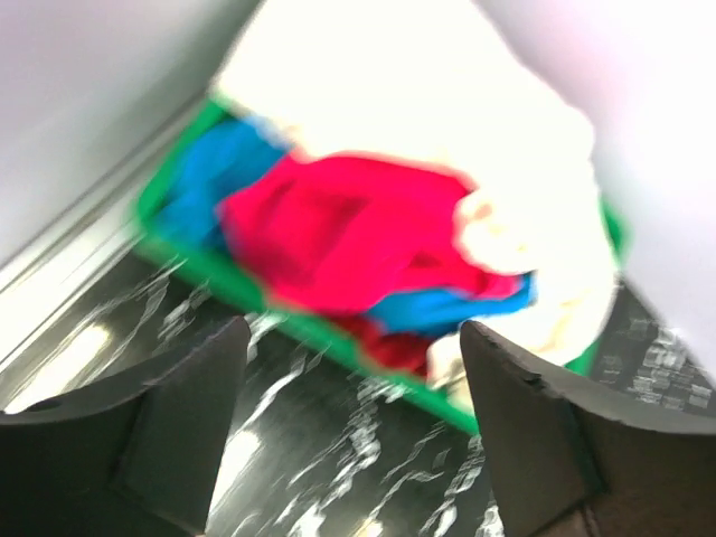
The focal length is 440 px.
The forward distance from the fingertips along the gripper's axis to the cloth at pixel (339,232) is one hundred nine millimetres.
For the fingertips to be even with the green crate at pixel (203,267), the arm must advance eighty-nine millimetres.
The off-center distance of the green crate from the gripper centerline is ninety-two millimetres to the left.
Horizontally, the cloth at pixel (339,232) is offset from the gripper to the left.
